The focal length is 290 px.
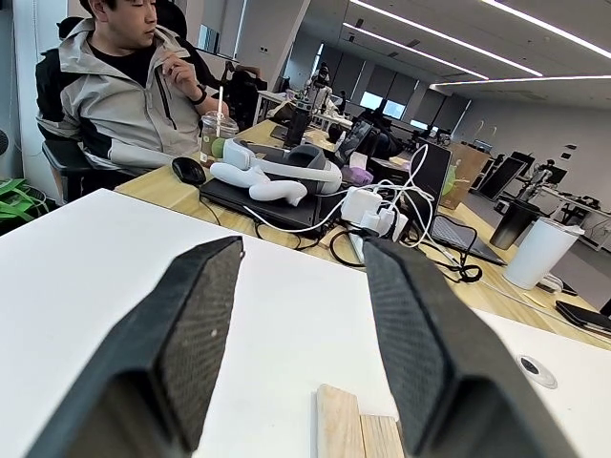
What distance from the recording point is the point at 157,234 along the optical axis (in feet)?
1.380

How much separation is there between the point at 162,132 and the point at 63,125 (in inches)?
11.11

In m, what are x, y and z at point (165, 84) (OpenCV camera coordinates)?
(-0.431, -0.475, 0.907)

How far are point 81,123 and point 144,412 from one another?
1.095 metres

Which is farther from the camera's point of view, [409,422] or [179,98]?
[179,98]

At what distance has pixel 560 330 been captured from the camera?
596 mm

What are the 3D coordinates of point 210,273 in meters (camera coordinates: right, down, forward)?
(-0.024, 0.009, 0.074)

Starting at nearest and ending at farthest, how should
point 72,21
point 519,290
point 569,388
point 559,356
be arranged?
point 569,388 < point 559,356 < point 519,290 < point 72,21

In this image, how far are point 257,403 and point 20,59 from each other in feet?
5.090

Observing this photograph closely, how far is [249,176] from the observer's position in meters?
0.601

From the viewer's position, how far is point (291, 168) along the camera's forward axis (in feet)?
2.094

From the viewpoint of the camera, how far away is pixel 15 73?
1.097 meters

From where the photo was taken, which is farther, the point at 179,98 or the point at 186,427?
the point at 179,98

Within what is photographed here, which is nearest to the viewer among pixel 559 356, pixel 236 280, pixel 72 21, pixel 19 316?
pixel 236 280

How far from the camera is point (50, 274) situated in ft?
0.992

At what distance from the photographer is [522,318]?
0.594 metres

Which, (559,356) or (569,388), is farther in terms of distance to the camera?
(559,356)

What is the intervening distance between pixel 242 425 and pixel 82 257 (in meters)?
0.263

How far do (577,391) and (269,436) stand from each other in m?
0.477

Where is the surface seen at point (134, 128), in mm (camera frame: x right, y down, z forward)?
(-516, -329, 884)

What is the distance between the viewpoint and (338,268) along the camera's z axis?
506 mm

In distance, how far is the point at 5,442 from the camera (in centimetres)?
17.8

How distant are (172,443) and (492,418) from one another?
61 mm
